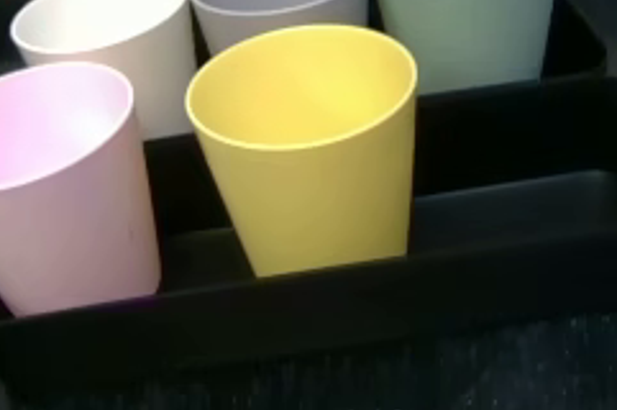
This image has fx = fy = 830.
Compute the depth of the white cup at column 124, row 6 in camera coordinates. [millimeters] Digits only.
379
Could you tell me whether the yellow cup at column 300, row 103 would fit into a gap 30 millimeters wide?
No
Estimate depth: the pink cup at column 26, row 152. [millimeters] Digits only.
318
